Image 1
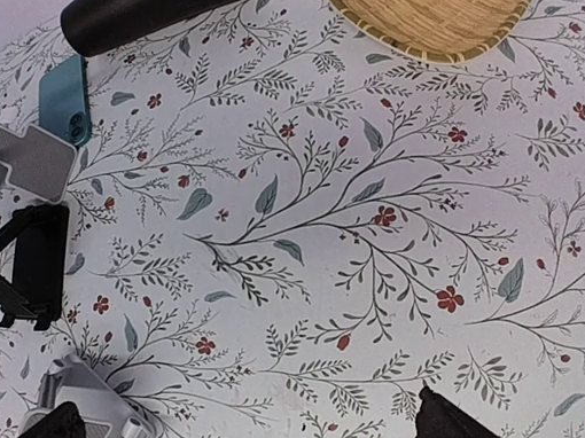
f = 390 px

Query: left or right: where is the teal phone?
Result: Left.
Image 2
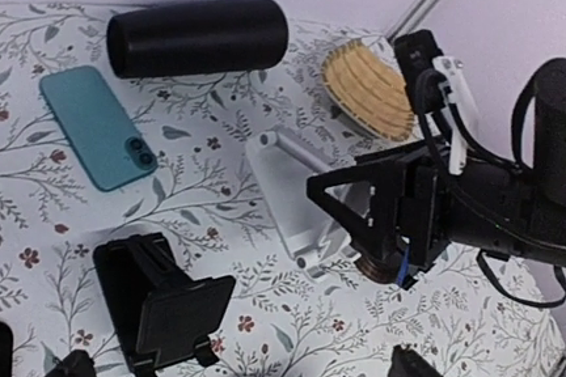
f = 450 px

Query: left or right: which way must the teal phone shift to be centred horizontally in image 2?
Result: Right.
